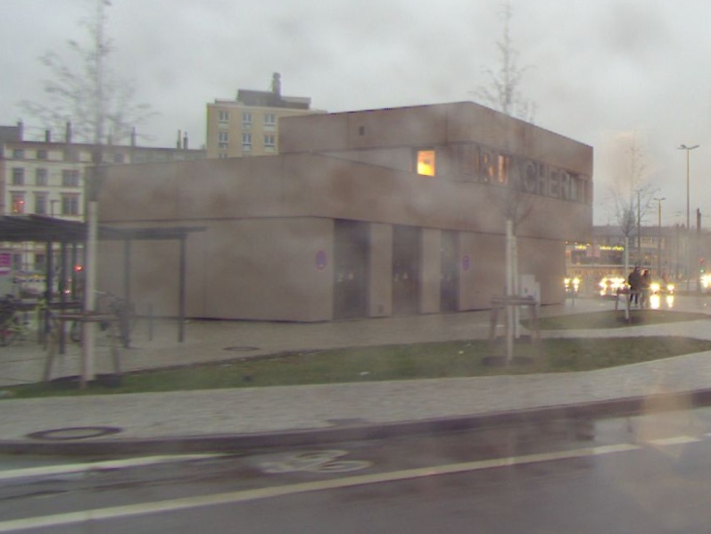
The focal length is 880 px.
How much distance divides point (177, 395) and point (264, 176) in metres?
15.6

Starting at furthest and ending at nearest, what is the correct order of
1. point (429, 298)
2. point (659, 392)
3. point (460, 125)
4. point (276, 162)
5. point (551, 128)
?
point (551, 128) > point (460, 125) > point (429, 298) > point (276, 162) > point (659, 392)

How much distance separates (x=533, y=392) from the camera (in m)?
9.78

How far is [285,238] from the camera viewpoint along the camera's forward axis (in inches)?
1005

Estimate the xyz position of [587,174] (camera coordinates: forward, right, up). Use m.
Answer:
(42.65, 11.54, 4.44)

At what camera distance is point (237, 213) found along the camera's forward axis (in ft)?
87.1

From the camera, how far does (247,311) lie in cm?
2627

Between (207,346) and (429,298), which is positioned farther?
(429,298)

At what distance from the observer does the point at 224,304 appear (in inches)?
1054

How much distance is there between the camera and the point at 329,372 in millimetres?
13420

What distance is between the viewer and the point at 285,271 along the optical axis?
2539cm

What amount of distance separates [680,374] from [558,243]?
96.2ft

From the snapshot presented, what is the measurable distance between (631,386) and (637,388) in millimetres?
129

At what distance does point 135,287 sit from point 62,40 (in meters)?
16.0

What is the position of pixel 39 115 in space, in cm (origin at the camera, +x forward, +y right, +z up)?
(1340, -431, 205)

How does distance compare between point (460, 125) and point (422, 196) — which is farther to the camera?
point (460, 125)

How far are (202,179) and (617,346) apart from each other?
15.0 m

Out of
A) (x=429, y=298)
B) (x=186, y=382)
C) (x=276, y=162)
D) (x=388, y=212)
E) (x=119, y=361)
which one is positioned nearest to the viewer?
(x=186, y=382)

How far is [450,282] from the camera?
32.0 m

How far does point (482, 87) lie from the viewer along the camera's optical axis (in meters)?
14.5

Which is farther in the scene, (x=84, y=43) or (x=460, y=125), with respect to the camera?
(x=460, y=125)

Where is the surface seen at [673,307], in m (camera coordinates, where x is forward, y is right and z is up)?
(29.43, 11.10, -1.40)

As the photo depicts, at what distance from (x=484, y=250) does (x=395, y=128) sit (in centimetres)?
569
